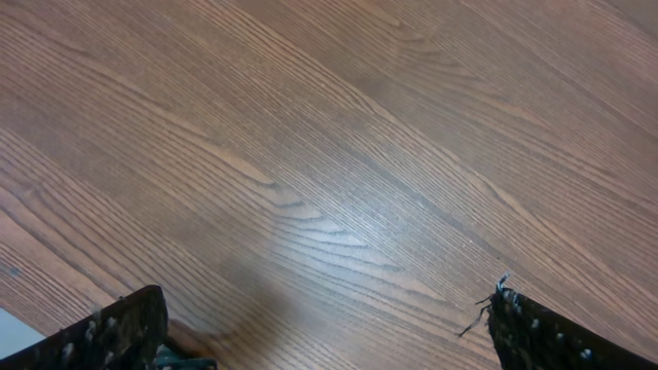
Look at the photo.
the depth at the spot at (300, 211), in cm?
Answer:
The depth is 39.6 centimetres.
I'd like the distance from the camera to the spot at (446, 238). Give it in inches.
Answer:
It's roughly 16.5 inches from the lens.
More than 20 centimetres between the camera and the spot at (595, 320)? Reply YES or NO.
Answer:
YES.
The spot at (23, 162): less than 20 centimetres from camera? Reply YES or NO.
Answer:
NO.
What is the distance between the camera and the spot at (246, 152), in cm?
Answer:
Roughly 39.8 centimetres.
